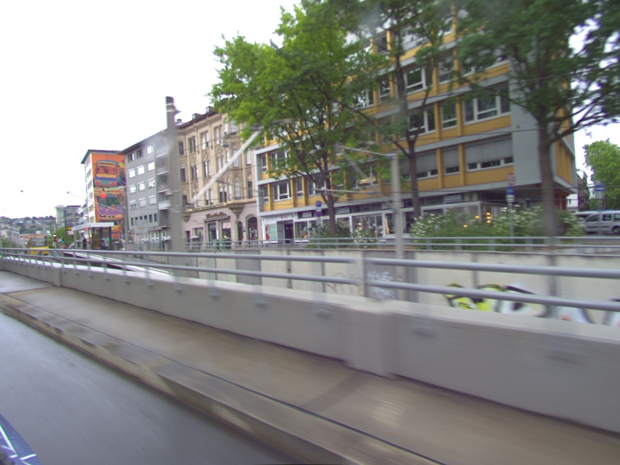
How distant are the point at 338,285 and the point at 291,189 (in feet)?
83.5

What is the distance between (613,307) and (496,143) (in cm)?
1934

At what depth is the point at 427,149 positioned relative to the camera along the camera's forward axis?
94.4ft

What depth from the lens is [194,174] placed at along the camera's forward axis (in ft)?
173

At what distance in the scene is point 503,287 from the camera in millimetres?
10719

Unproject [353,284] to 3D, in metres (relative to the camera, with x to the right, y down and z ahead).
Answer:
(1.60, 1.85, 14.20)

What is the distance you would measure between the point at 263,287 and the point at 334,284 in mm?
4272

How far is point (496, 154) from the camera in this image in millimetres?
26115

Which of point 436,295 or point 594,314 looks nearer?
point 594,314

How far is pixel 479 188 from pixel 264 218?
23.3 meters

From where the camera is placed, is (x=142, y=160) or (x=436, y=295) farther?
(x=142, y=160)

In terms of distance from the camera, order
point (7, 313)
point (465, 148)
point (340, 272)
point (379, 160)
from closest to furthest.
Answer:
point (7, 313) → point (340, 272) → point (465, 148) → point (379, 160)

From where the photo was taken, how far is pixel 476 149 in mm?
27006

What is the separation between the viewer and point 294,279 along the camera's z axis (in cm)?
1631

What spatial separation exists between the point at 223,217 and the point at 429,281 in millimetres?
39061

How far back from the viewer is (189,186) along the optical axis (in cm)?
5343

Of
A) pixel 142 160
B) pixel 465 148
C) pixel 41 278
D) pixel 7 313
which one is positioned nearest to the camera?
pixel 7 313

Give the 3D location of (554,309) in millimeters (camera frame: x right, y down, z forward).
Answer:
(6216, 1914, 9952)

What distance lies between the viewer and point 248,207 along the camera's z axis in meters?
44.6

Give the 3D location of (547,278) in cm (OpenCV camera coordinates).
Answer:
(610, 116, 1005)

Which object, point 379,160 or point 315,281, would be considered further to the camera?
point 379,160

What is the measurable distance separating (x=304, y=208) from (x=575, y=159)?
26.1 meters

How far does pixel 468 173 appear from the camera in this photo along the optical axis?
27.5 metres
